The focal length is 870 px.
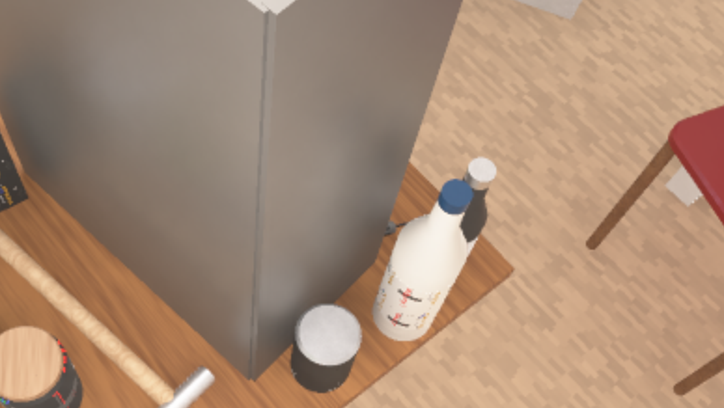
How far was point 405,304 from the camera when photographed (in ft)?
3.26

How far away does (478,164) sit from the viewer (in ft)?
3.11

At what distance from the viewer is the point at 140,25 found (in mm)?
597

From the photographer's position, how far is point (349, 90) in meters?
0.65

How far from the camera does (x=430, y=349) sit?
6.301ft

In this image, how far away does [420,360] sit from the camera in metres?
1.91

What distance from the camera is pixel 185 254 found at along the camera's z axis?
2.863ft

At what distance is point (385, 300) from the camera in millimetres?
1027

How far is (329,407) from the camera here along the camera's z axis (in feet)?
3.38
